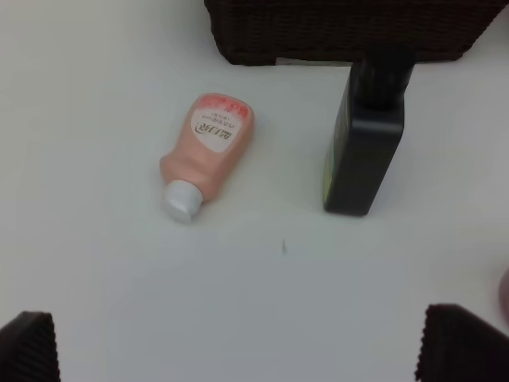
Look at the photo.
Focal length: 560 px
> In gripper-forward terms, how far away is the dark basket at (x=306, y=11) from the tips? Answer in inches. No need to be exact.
Close to 15 inches.
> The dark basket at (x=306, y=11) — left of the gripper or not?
no
